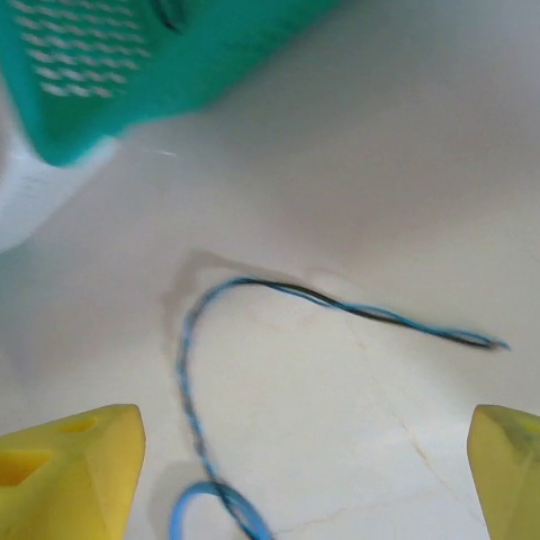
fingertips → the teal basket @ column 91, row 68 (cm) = 27
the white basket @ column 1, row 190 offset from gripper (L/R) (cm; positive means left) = 18
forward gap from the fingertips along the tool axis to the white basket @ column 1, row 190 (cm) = 19
